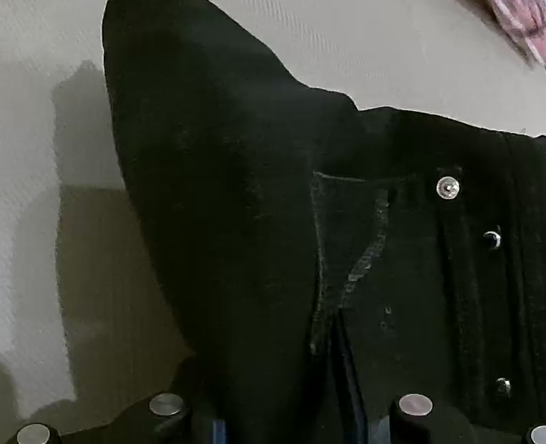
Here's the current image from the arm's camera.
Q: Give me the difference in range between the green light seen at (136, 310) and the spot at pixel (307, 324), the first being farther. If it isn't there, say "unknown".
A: unknown
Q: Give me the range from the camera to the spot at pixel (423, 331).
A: 0.143 meters.
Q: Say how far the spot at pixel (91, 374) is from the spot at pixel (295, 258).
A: 0.098 meters.
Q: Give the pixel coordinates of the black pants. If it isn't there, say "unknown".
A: (358, 223)
